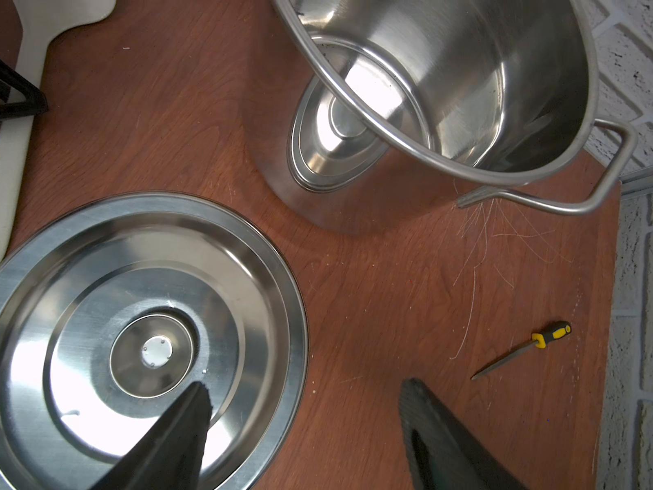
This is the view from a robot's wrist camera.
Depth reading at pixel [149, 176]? roughly 24.5 cm
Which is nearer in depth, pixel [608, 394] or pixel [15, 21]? pixel [15, 21]
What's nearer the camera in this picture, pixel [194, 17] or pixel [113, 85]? pixel [113, 85]
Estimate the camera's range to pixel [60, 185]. roughly 21.8 cm
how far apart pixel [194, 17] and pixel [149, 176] roughly 18.5 cm
